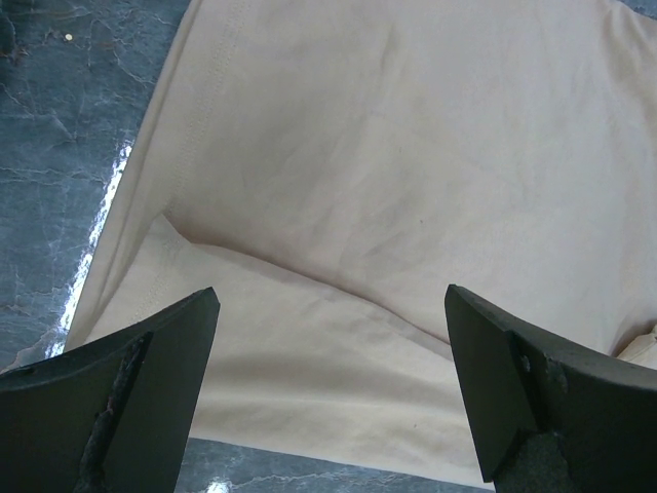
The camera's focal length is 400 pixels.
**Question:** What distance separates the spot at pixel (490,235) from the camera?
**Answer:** Approximately 0.288 meters.

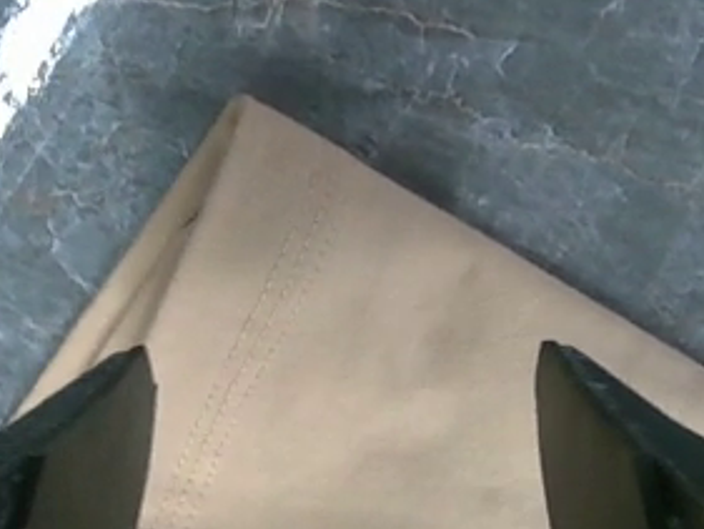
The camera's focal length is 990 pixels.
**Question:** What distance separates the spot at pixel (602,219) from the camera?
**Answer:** Approximately 0.192 meters.

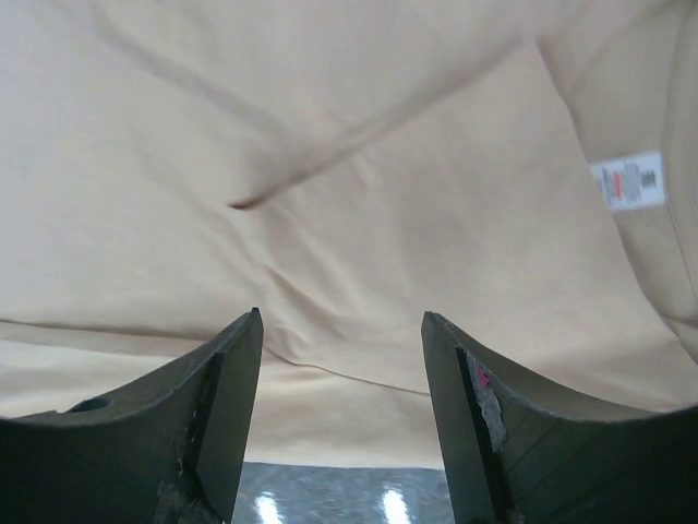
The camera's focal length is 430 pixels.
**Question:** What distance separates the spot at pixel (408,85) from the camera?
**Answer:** Approximately 0.217 meters.

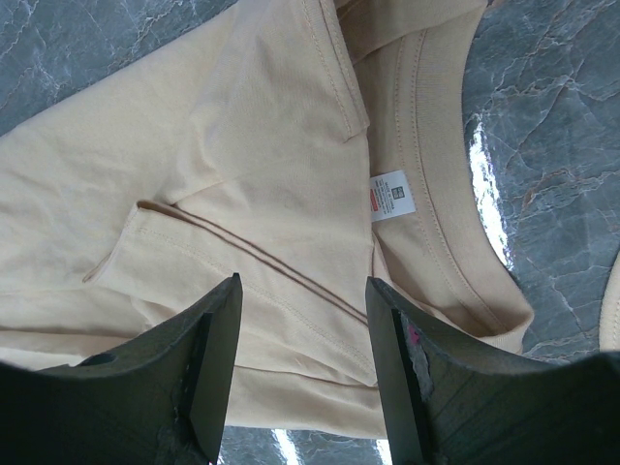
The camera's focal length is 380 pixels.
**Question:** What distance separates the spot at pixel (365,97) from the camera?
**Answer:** Approximately 0.190 meters.

